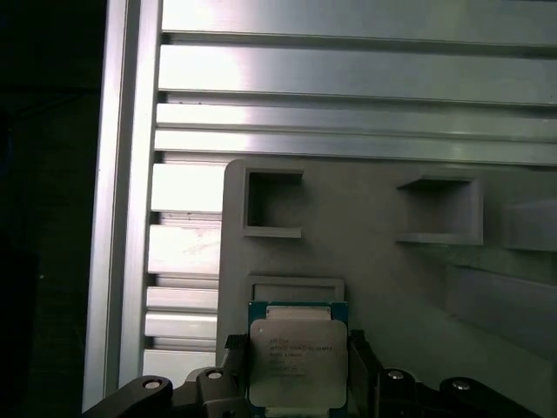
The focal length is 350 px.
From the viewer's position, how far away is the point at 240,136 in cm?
22.7

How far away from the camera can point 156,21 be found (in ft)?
0.75

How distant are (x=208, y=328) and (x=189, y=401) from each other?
12.0 cm

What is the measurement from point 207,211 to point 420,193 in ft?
0.45

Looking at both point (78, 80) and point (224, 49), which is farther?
point (78, 80)

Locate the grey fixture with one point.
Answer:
(392,279)

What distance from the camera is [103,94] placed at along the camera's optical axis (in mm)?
227

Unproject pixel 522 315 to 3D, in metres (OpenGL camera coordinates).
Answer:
(0.108, -0.045, -0.150)

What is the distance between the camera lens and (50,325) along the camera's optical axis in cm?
104.7

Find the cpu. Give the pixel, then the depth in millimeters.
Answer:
(298, 369), 149 millimeters

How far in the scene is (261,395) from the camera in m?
0.15

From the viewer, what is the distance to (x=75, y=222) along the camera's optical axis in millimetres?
1070

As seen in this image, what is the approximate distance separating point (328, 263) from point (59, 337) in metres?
1.14

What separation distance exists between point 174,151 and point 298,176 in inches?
3.56

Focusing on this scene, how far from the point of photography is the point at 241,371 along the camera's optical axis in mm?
132

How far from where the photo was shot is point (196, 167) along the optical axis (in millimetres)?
226

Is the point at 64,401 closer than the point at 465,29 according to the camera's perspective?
No

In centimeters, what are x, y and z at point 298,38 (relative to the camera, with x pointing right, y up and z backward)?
(1.5, 11.6, -22.9)

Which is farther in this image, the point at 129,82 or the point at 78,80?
the point at 78,80
